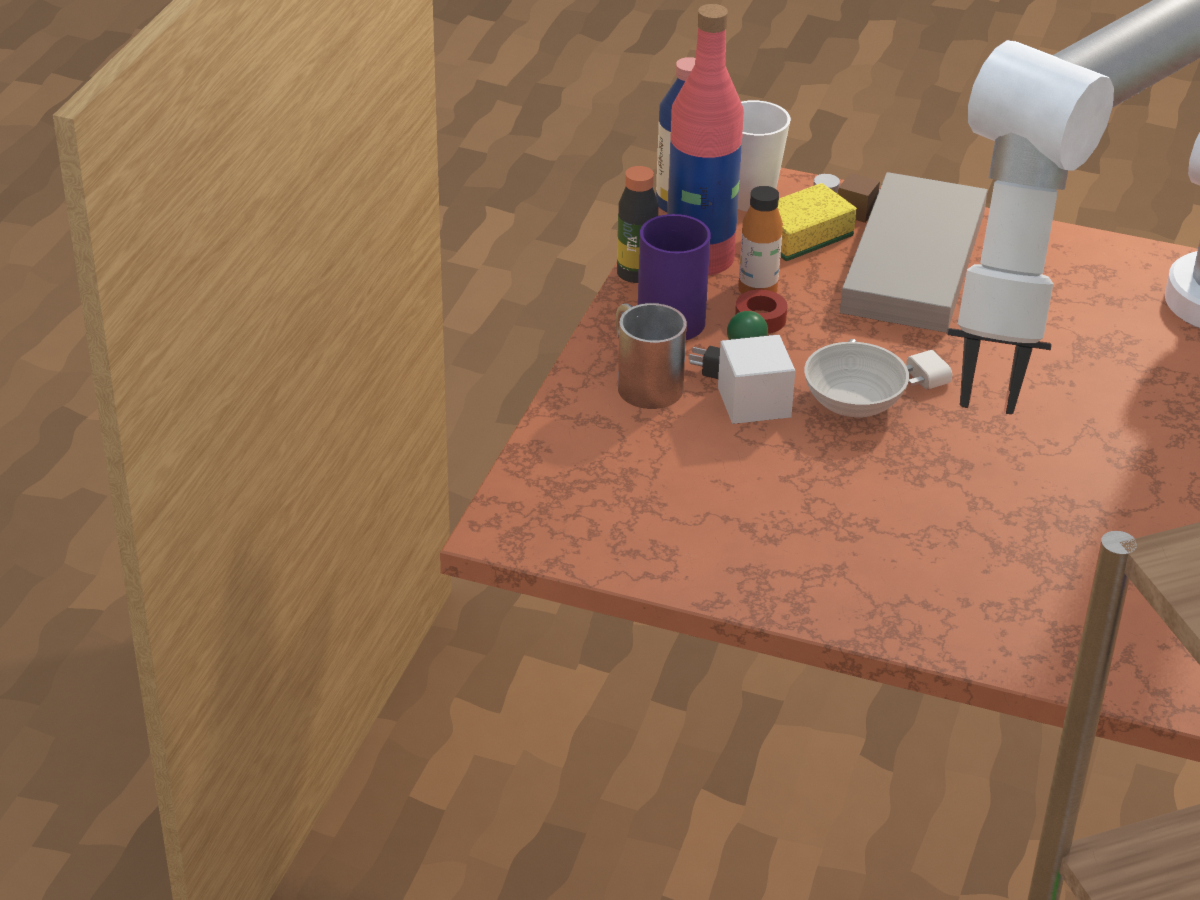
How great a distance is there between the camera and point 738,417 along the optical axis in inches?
89.89

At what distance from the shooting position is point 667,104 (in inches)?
99.00

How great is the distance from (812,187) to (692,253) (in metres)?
0.290

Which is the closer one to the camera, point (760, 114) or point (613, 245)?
point (760, 114)

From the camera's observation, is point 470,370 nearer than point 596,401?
No

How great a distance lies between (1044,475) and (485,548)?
0.554 m

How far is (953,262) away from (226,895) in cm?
112.5

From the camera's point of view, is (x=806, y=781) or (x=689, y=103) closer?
(x=689, y=103)

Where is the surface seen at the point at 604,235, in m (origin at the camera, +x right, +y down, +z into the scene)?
(0.008, -0.378, 4.024)

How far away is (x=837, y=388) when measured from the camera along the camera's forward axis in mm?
2331

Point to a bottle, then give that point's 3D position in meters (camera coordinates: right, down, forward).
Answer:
(708, 141), at (0.113, -0.322, 2.385)

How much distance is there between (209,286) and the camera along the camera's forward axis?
2.285 metres

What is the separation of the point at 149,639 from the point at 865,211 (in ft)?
3.015

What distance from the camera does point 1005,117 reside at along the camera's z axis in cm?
200.5

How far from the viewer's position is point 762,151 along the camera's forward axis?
8.311 feet

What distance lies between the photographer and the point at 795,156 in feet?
13.913

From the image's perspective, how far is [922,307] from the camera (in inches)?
94.69

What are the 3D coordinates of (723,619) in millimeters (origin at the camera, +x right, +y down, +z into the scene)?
(112, 153, 2066)

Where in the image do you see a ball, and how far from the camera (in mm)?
[747,326], 2355 mm
